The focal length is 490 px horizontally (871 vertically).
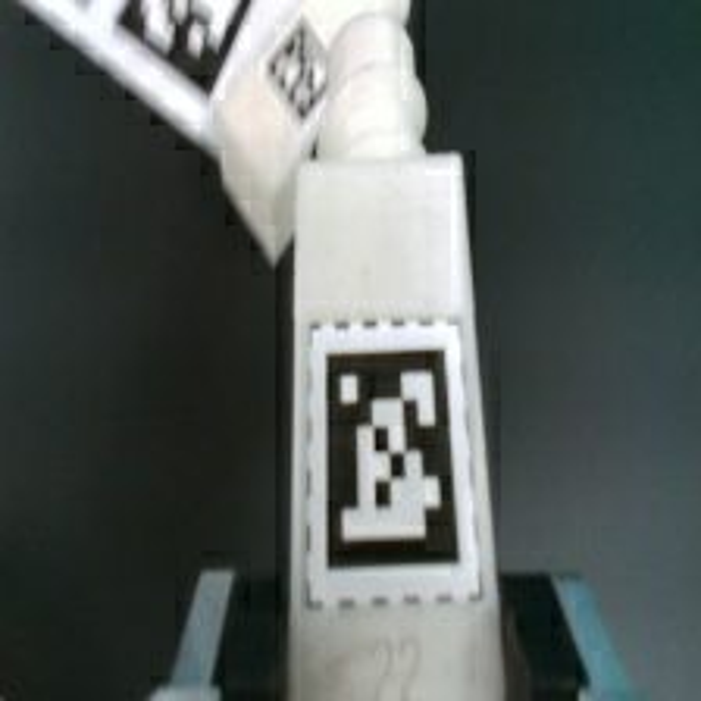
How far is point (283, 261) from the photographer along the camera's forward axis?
20.1 cm

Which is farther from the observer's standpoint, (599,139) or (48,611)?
(599,139)

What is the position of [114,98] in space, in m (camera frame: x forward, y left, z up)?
(0.208, 0.101, 0.058)

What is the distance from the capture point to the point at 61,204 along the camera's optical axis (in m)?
0.194

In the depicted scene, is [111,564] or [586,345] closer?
[111,564]

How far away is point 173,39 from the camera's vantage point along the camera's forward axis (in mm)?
217

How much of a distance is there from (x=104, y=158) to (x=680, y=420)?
0.803 ft

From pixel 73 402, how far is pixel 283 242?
82mm

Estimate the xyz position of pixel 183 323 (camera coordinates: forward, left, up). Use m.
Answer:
(0.190, 0.066, 0.005)

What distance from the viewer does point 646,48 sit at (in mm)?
252

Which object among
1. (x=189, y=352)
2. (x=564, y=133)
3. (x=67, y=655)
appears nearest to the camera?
(x=67, y=655)

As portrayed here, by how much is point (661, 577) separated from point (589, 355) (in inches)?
2.16

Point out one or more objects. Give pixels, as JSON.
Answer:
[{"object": "leg", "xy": [383, 377]}]

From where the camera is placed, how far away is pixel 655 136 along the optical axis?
23.9 centimetres

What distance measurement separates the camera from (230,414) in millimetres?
184

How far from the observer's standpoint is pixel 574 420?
0.202 meters

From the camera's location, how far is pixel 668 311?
0.218m

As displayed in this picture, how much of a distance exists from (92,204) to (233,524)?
0.093 m
